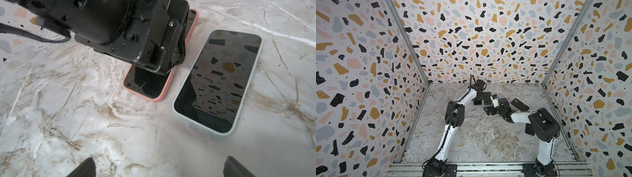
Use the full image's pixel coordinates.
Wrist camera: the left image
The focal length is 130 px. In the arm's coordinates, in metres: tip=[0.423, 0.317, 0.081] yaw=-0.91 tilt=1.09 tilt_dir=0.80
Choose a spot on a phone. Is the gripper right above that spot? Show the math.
Phone: at (149, 84)
Spot straight below the gripper: (174, 171)
Gap right in the picture ≈ -0.027 m
Gap up in the picture ≈ 0.104 m
Picture right, in the arm's axes = (cos(yaw), sin(yaw)) = (cos(-0.91), sin(-0.91)) = (0.614, -0.790)
Picture up, in the arm's axes = (-sin(yaw), cos(yaw)) = (0.790, 0.614)
Move = gap right × picture right + gap up × picture up = -0.027 × (0.614, -0.790) + 0.104 × (0.790, 0.614) = (0.066, 0.085) m
New position = tip + move = (0.423, 0.317) + (0.066, 0.085) = (0.489, 0.402) m
Distance to move = √(0.066² + 0.085²) = 0.108 m
Lined up (within 0.02 m)? 0.108 ≥ 0.02, so no
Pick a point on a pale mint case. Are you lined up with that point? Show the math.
Pale mint case: at (219, 78)
Spot straight below the gripper: (174, 171)
Gap right in the picture ≈ 0.069 m
Gap up in the picture ≈ 0.093 m
Picture right, in the arm's axes = (cos(yaw), sin(yaw)) = (cos(-0.91), sin(-0.91)) = (0.614, -0.790)
Picture up, in the arm's axes = (-sin(yaw), cos(yaw)) = (0.790, 0.614)
Move = gap right × picture right + gap up × picture up = 0.069 × (0.614, -0.790) + 0.093 × (0.790, 0.614) = (0.116, 0.003) m
New position = tip + move = (0.423, 0.317) + (0.116, 0.003) = (0.539, 0.320) m
Distance to move = √(0.116² + 0.003²) = 0.116 m
Lined up (within 0.02 m)? 0.116 ≥ 0.02, so no
